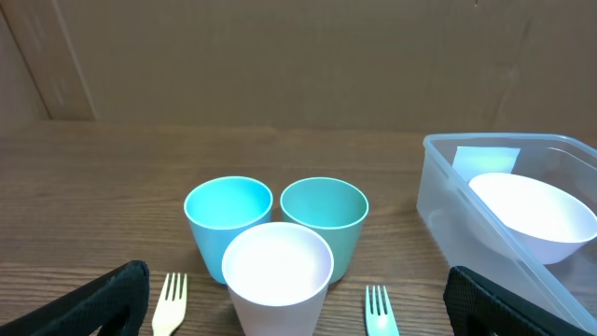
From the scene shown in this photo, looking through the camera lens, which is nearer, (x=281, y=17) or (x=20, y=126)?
(x=281, y=17)

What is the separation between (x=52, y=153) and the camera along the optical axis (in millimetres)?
506

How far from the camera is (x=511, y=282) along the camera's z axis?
223 mm

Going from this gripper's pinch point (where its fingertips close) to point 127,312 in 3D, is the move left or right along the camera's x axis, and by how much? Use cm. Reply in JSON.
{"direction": "left", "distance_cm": 4.7}

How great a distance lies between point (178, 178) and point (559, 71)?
0.692m

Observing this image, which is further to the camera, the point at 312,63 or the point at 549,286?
the point at 312,63

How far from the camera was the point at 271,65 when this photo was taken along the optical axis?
551mm

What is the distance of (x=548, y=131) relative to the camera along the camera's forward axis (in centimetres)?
61.3

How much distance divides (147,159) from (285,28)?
0.320 metres

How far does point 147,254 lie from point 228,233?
0.140 metres

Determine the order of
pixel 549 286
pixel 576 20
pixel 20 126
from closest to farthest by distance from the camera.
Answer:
pixel 549 286, pixel 576 20, pixel 20 126

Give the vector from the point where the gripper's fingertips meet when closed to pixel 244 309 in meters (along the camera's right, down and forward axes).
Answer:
(-0.034, 0.056, 0.098)

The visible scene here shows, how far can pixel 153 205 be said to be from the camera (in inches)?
15.41

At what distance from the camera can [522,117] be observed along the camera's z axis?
59.9 cm

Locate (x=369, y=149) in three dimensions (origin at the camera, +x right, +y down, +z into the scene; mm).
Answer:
(125, -34, 542)

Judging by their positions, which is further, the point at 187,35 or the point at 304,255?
the point at 187,35

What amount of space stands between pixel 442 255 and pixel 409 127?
34.1 centimetres

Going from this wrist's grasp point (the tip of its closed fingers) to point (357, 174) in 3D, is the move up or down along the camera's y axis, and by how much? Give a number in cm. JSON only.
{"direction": "up", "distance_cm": 2.6}

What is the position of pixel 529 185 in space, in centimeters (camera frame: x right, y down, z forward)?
(27.8, 2.0, 36.4)

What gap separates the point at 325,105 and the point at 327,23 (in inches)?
5.77

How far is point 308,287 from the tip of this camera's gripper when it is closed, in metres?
0.120

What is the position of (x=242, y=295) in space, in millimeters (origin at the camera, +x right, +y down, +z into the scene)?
(-35, 77, 184)

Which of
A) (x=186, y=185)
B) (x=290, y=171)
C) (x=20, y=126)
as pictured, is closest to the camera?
(x=186, y=185)

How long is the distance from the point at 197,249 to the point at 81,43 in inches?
18.38

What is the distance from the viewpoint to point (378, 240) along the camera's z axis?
347 millimetres

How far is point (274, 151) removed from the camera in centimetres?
52.7

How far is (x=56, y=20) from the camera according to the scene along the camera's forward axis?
0.516 meters
